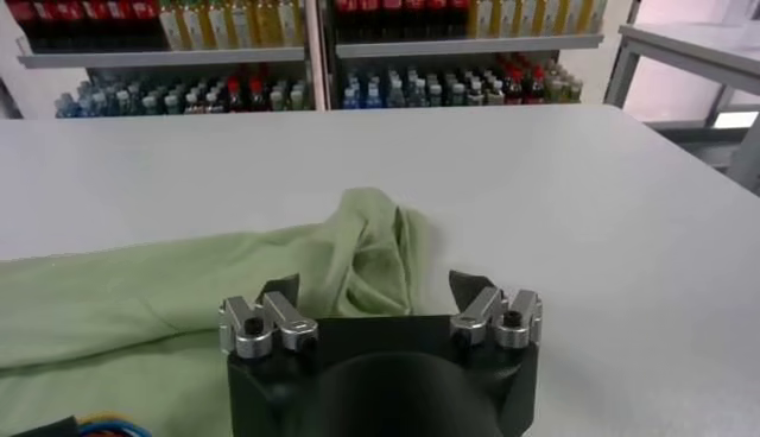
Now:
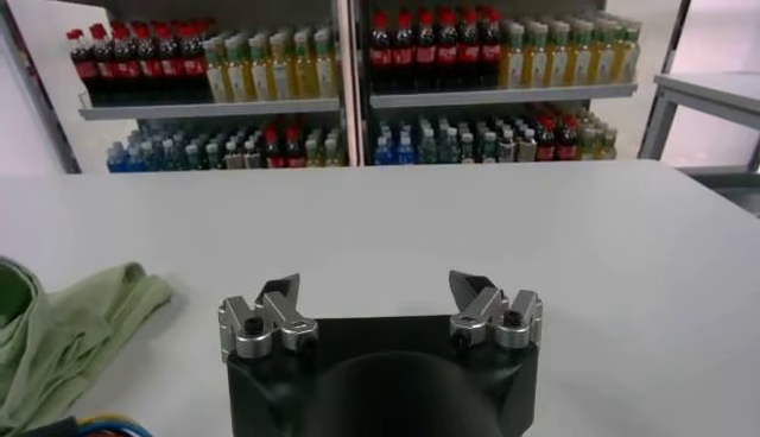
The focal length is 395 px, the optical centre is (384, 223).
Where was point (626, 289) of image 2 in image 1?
[565, 219]
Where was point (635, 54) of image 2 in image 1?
[603, 2]
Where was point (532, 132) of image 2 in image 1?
[500, 84]
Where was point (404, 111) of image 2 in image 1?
[372, 62]
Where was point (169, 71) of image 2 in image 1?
[116, 14]
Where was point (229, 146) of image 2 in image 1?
[190, 98]
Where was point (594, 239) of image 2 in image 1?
[541, 176]
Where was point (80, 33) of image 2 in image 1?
out of view
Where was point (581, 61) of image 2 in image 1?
[549, 9]
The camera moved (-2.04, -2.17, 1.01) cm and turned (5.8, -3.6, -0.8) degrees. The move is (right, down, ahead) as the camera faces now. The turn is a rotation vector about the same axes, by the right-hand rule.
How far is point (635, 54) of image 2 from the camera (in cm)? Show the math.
Same point in image 1: (603, 2)
Lens distortion: small
With the camera's turn undone = (603, 2) rotated by (-5.8, 3.6, 0.8) degrees = (627, 48)
Parallax in x = 627 - 635 = -8 px, too small to triangulate
Depth: about 126.5 cm
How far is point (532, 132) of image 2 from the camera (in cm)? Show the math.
Same point in image 1: (500, 84)
Lens distortion: small
With the camera's turn undone = (500, 84) rotated by (-5.8, 3.6, 0.8) degrees = (525, 127)
Parallax in x = 525 - 532 = -7 px, too small to triangulate
Depth: about 138.1 cm
